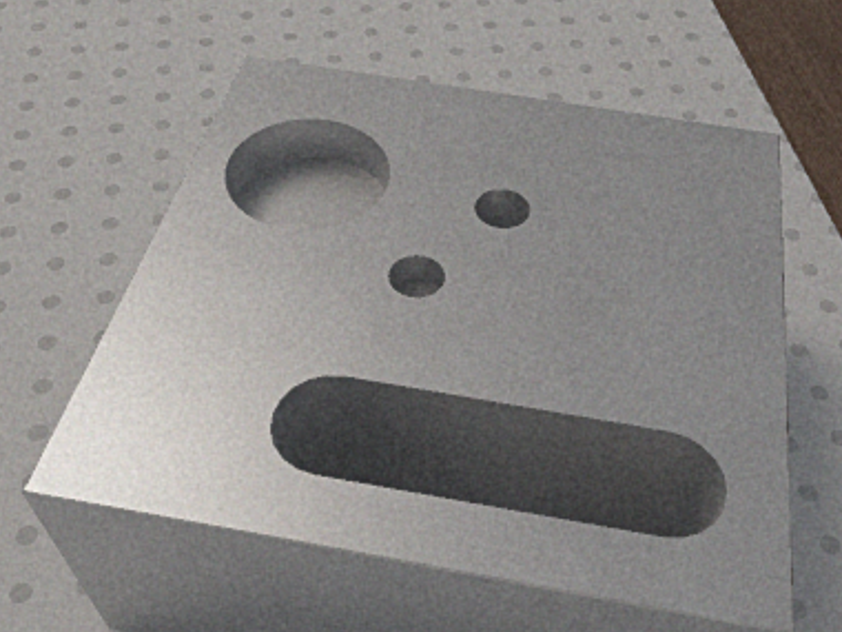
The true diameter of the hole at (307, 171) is 4 centimeters.
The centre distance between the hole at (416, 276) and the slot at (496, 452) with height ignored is 5 centimeters.
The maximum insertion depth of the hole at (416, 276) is 1 centimeter.
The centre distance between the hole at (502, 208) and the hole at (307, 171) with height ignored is 5 centimeters.
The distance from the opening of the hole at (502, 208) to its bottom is 1 centimeter.
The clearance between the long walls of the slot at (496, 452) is 3 centimeters.
